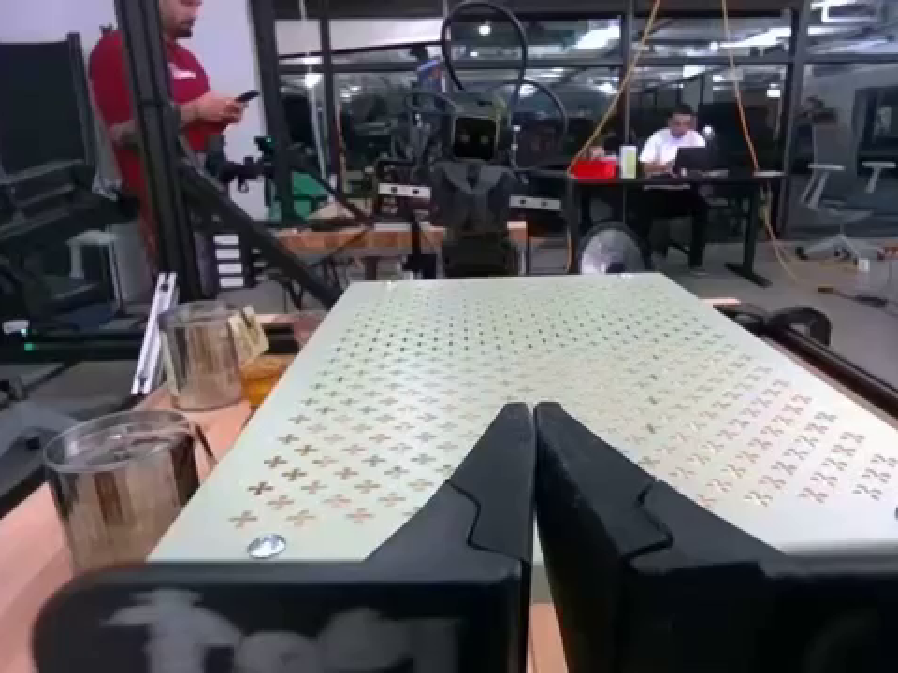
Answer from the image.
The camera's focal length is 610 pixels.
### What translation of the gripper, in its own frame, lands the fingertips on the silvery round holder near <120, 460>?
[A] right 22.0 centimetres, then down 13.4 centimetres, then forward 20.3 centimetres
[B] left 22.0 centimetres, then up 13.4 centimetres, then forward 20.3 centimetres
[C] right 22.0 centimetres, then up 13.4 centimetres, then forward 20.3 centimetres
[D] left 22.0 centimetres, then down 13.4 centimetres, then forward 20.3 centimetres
D

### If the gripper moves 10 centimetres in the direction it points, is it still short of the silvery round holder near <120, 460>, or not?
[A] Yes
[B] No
A

